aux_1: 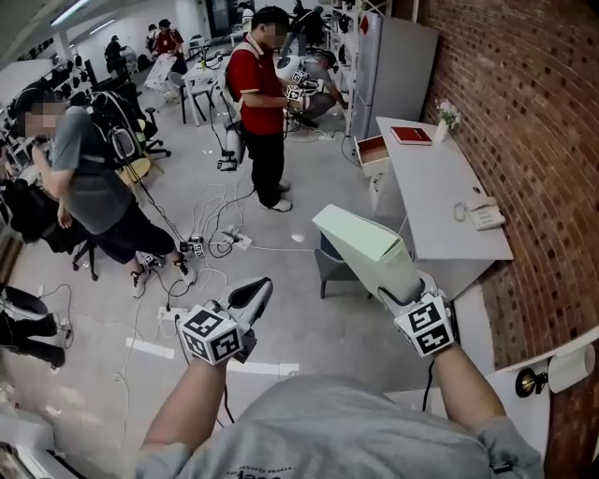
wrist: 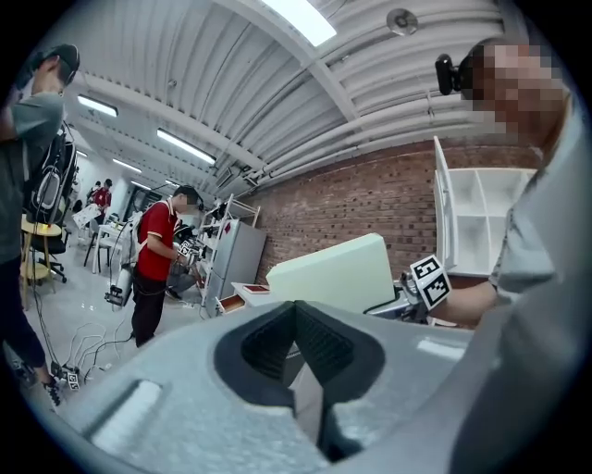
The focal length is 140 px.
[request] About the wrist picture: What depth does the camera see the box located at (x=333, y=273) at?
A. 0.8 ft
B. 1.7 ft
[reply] A
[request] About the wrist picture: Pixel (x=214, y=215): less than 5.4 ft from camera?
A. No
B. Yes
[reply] A
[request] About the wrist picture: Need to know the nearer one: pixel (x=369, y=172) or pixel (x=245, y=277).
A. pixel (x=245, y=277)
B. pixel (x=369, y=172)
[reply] B
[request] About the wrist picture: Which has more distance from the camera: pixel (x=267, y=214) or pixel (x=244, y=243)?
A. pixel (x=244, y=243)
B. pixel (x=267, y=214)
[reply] B
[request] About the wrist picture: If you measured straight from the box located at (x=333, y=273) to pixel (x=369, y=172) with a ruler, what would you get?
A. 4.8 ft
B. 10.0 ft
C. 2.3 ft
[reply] A
